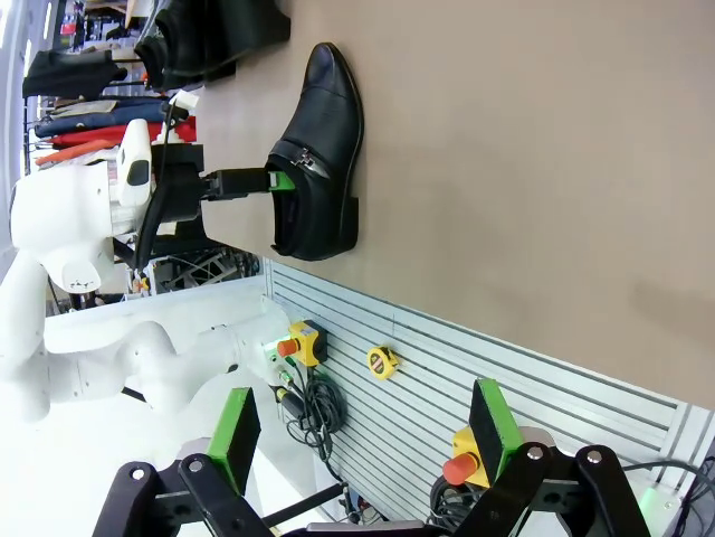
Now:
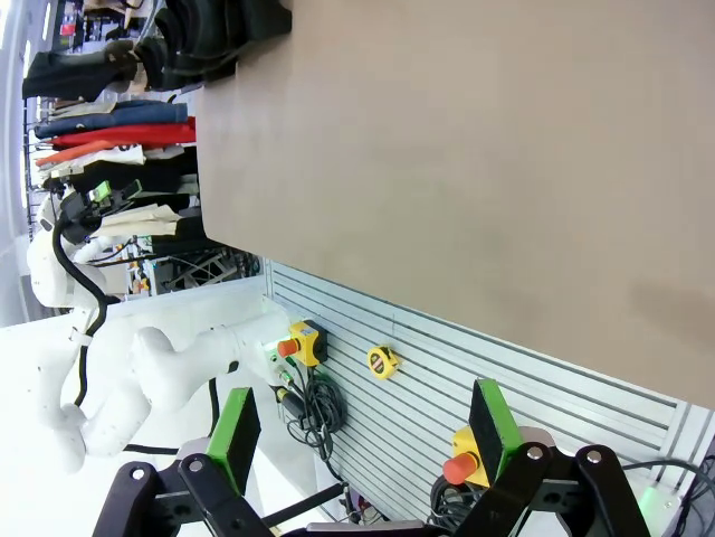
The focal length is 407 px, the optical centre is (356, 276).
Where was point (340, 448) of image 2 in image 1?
[339, 448]
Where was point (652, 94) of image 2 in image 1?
[654, 94]
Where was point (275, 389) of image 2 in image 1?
[274, 389]
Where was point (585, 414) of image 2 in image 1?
[585, 415]
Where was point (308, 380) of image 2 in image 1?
[308, 380]
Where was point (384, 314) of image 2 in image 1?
[384, 315]
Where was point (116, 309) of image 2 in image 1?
[116, 308]
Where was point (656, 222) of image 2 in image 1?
[657, 222]
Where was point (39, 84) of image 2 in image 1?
[39, 83]
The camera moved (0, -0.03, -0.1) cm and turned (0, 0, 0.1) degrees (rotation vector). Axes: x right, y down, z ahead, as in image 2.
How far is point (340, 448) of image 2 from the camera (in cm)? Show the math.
Match in image 1: (339, 448)
Lens distortion: too large to triangulate
Estimated depth ~ 95.2 cm
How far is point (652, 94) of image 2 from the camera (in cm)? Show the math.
Match in image 1: (654, 94)
Lens distortion: too large to triangulate
Estimated depth ~ 21.0 cm
